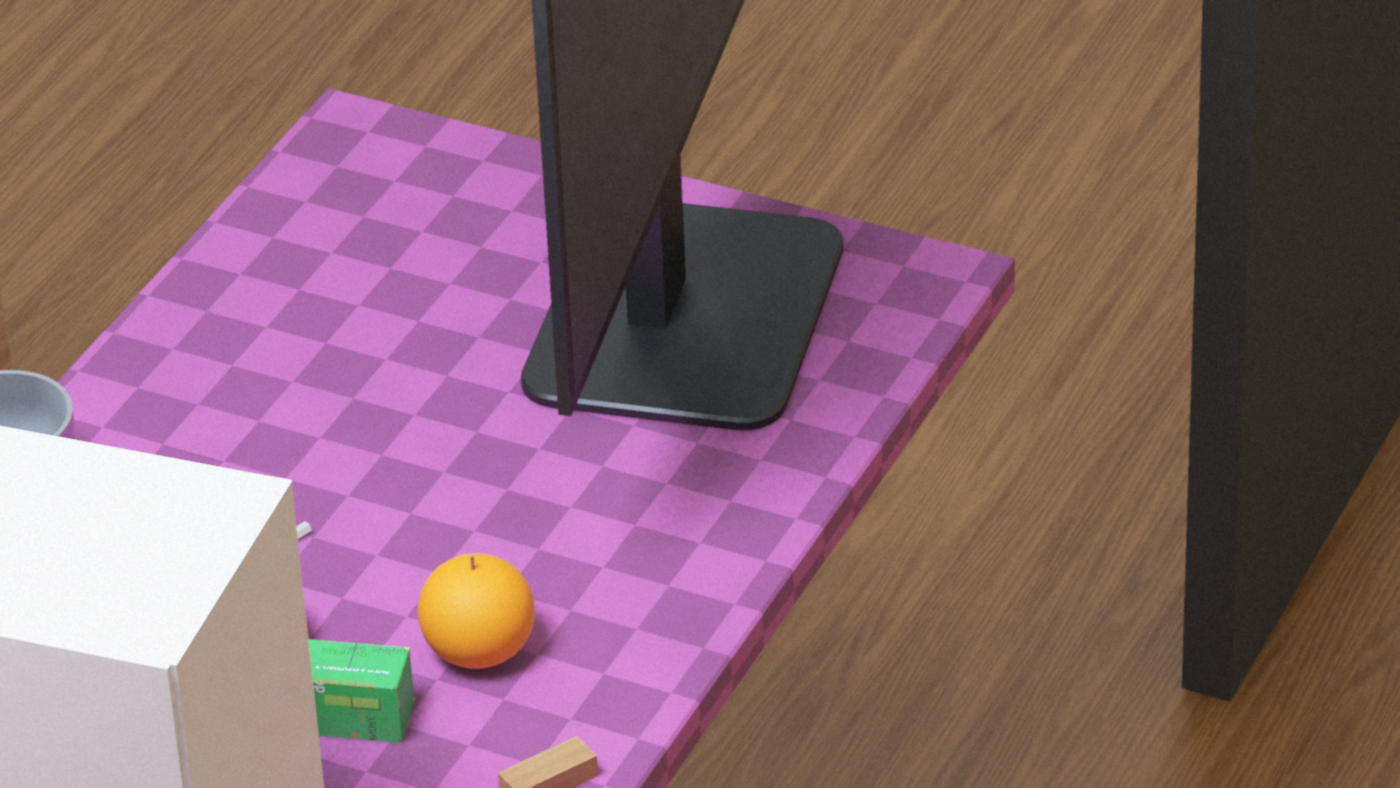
(1) Tell me the depth offset from the monitor at (629, 220) to pixel (1129, 480). Use m.
Solution: Pixel (1129, 480) is farther by 1.46 m.
(2) Tell me the depth offset from pixel (713, 190) to pixel (264, 46). Use m.
Solution: Pixel (264, 46) is farther by 1.74 m.
(3) Guess how far pixel (293, 441) is from the lens. Use m.
Solution: That's 3.20 m.
(4) How much is the distance from the monitor at (629, 220) to pixel (1129, 480)? Use m.
Solution: I'd say 1.53 m.
